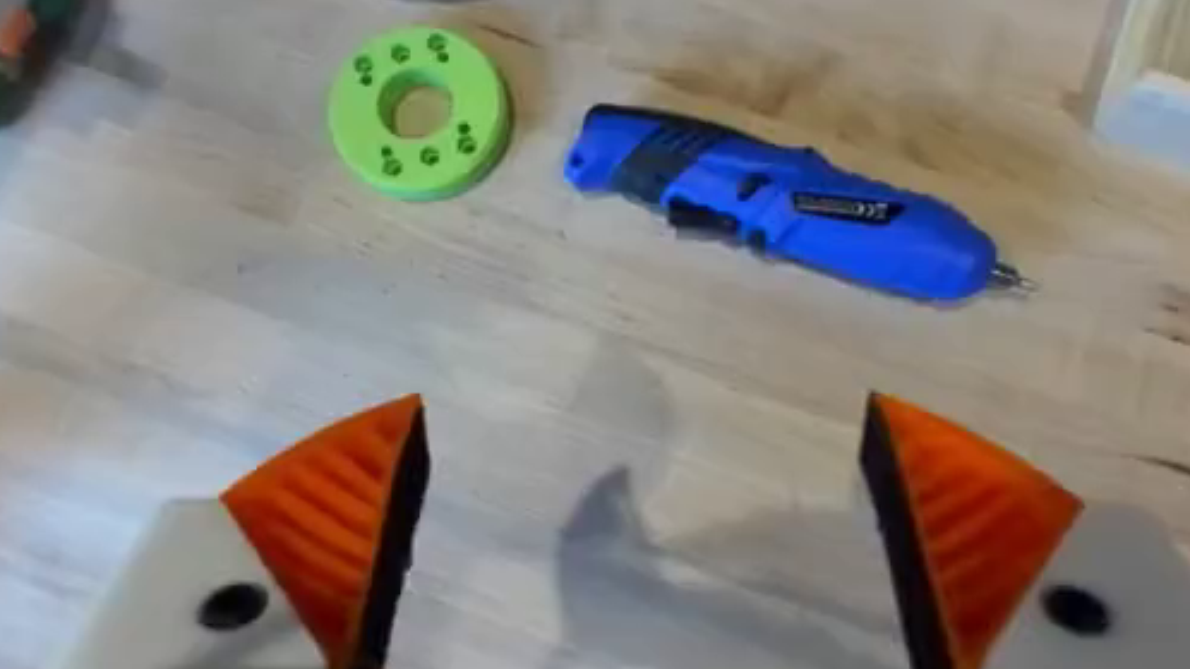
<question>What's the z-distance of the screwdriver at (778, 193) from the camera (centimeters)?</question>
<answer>40.1 centimeters</answer>
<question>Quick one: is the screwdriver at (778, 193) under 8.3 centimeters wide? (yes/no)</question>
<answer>yes</answer>
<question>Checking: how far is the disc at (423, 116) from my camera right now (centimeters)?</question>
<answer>45.5 centimeters</answer>
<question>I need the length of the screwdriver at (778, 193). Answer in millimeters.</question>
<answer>224 millimeters</answer>
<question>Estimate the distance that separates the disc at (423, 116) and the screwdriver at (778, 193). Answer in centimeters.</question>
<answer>19.0 centimeters</answer>
